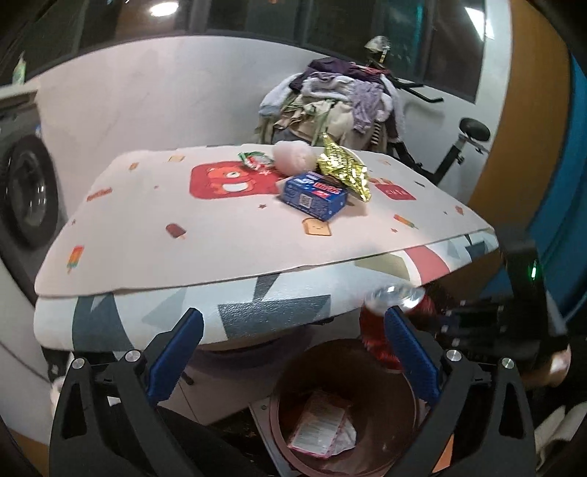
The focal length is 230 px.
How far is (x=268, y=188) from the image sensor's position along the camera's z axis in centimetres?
40.7

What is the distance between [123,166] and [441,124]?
5.677 ft

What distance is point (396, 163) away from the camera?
2.386ft

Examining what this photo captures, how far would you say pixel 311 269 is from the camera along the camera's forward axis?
10.37 inches

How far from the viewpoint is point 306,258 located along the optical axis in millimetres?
274

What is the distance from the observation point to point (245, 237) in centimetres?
29.0

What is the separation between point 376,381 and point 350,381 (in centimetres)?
6.1

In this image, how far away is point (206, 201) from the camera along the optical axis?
13.62 inches

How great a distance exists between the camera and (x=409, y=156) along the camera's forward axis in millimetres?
1133

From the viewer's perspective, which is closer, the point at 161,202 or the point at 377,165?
the point at 161,202

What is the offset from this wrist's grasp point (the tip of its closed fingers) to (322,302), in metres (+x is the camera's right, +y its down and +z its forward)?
(0.033, 0.027, 0.104)

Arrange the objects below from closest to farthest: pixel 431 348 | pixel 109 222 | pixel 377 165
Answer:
pixel 431 348, pixel 109 222, pixel 377 165

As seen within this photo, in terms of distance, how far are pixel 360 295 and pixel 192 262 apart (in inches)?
7.77

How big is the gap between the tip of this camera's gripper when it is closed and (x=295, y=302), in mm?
101

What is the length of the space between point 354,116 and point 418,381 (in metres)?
1.045

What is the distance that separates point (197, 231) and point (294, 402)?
0.399 m

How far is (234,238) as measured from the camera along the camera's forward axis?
284mm

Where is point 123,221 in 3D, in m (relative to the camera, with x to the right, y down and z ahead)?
(-0.258, -0.035, 0.274)

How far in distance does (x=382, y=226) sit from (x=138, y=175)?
0.501 m

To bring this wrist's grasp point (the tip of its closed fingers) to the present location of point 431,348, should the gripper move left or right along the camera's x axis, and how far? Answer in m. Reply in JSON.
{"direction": "right", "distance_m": 0.057}

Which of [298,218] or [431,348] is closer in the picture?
[431,348]

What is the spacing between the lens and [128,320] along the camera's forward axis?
17.2cm

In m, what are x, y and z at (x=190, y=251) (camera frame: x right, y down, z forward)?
(-0.123, 0.009, 0.254)

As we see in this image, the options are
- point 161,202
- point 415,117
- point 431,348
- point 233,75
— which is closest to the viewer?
point 431,348

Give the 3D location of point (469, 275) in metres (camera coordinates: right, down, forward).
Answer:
(0.850, 0.152, 0.824)

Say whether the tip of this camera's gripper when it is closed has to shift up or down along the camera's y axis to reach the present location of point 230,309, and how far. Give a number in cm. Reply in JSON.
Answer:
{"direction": "down", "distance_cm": 2.9}

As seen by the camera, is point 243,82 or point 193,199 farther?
point 243,82
